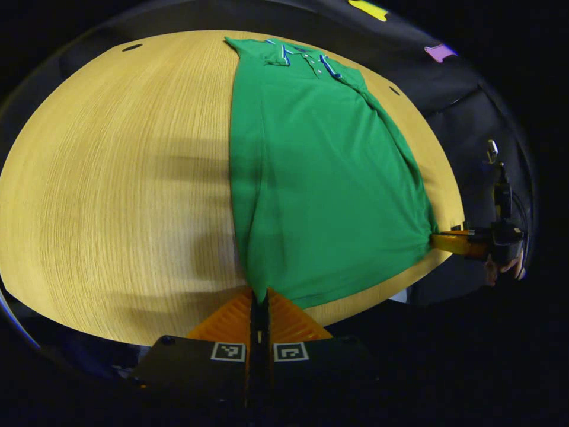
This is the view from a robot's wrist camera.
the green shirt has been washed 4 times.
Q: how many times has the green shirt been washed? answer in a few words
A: 4 times
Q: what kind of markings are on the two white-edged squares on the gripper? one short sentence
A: they have black and white blocky tag patterns.
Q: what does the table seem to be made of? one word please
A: wood
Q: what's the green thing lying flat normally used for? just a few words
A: wearing on the upper body
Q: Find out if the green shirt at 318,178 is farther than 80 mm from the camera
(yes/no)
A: yes
